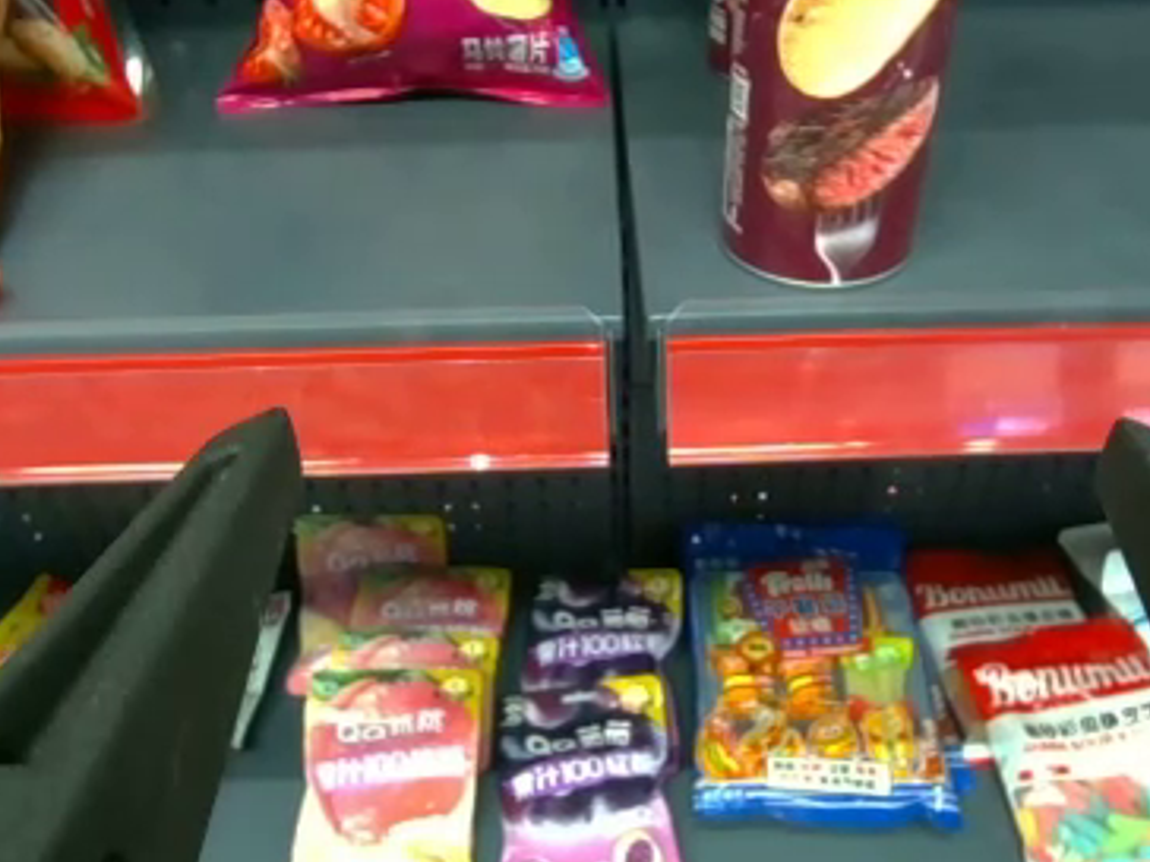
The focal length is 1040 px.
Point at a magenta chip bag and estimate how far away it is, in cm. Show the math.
Pixel: (415, 1)
Endpoints: (262, 12), (571, 7)
Span in the image = √((571 − 262)² + (12 − 7)²) = 309 px
Actual span ≈ 13.4 cm
Depth = focal length × actual span / span in the image = 1040 × 13.4 / 309 = 45.1 cm
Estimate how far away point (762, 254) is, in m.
0.340
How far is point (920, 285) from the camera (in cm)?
33.6
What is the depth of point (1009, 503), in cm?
78.3
